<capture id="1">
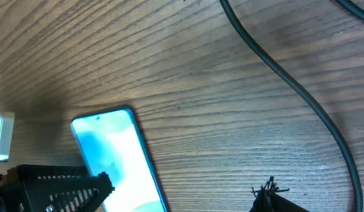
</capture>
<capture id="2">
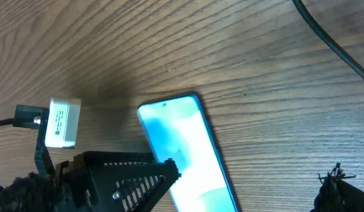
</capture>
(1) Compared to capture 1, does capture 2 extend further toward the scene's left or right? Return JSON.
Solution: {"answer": "left"}
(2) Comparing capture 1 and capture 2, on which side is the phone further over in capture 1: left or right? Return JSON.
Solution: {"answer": "left"}
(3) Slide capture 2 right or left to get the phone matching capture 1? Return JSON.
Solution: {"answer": "left"}
